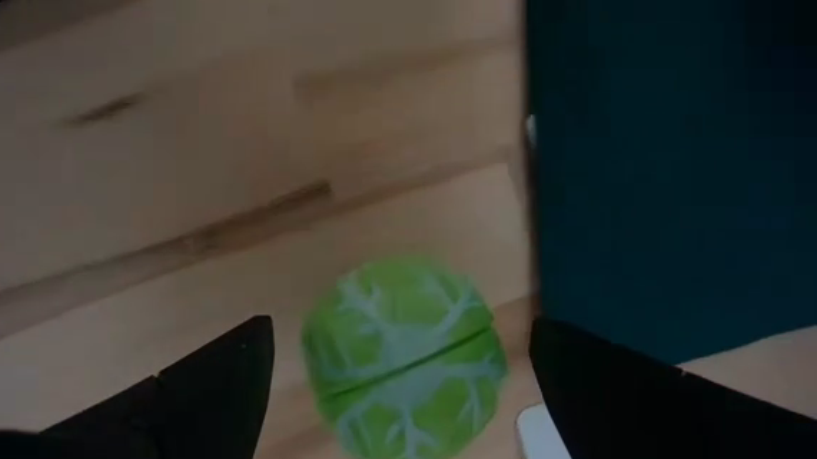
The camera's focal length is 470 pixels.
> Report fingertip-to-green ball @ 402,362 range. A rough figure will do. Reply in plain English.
About 0.01 metres.
